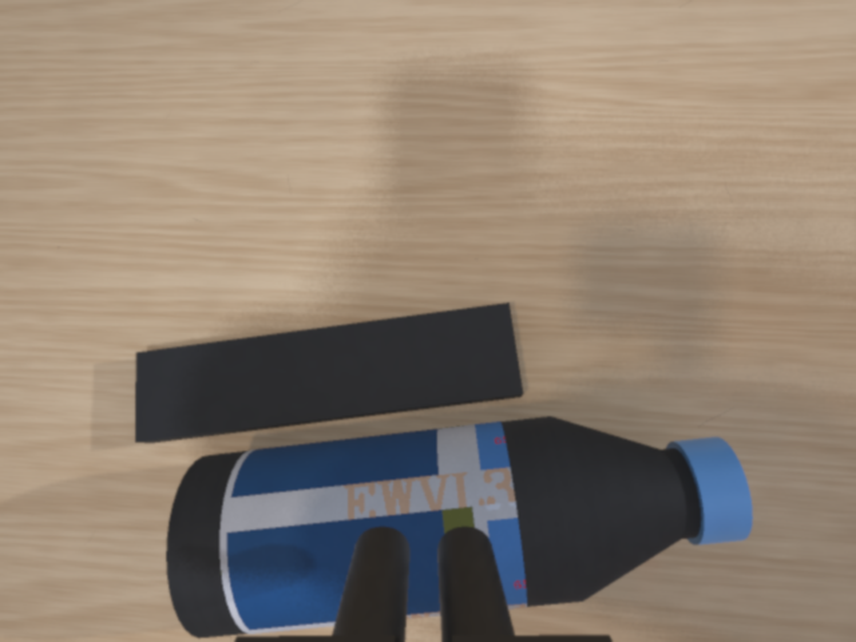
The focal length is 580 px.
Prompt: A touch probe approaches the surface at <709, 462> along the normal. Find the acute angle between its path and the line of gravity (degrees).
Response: About 34 degrees

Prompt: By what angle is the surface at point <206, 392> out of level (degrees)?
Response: About 0 degrees

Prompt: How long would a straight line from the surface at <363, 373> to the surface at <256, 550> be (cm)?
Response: About 7 centimetres

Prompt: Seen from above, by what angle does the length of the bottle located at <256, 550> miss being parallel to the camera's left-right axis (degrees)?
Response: About 6 degrees

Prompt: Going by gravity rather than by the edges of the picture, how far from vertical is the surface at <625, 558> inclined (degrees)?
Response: About 43 degrees

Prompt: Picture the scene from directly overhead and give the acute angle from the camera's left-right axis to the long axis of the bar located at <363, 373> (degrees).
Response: About 7 degrees

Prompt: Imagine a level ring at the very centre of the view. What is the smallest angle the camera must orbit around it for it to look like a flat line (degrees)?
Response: About 76 degrees

